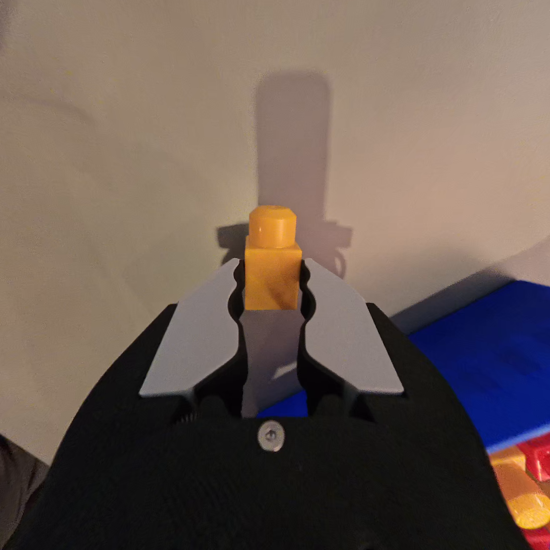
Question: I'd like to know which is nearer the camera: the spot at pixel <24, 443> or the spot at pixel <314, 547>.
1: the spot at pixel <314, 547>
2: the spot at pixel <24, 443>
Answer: 1: the spot at pixel <314, 547>

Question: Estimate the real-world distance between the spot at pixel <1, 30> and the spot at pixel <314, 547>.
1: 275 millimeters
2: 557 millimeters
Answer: 1: 275 millimeters

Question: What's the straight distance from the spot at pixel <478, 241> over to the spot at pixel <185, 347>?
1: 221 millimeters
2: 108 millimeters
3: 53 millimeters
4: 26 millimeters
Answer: 1: 221 millimeters

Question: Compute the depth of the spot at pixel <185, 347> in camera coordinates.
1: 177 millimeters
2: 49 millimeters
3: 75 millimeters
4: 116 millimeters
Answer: 3: 75 millimeters

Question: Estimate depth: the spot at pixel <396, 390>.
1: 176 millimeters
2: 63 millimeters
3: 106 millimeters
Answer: 2: 63 millimeters

